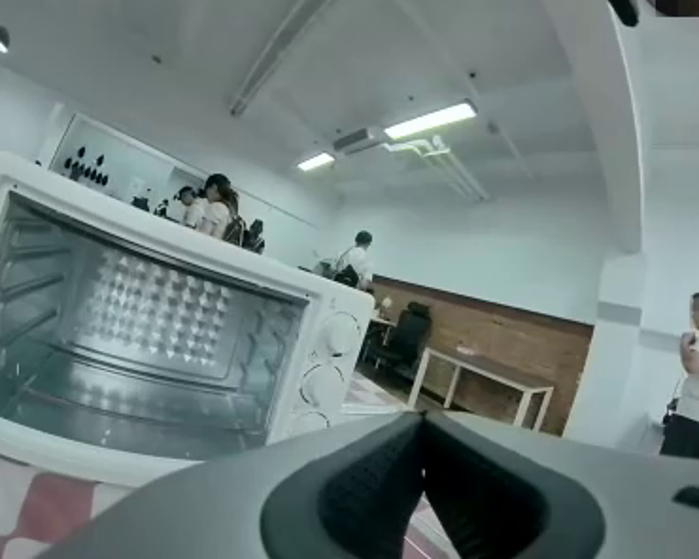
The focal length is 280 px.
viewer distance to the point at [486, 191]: 336 centimetres.
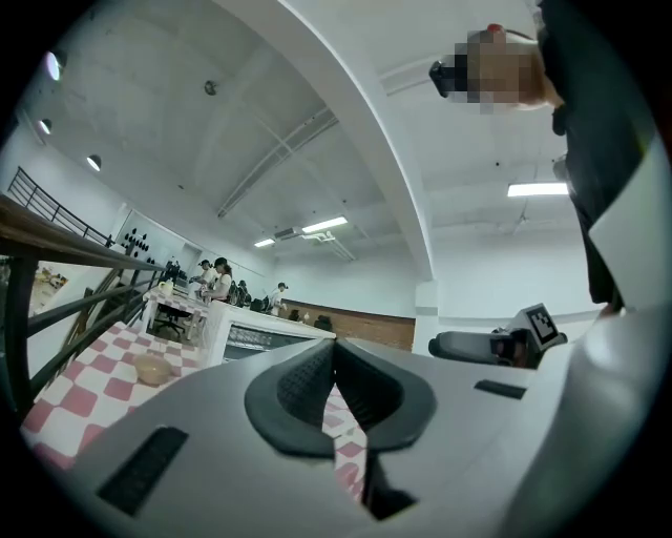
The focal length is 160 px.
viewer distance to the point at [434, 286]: 268 centimetres.
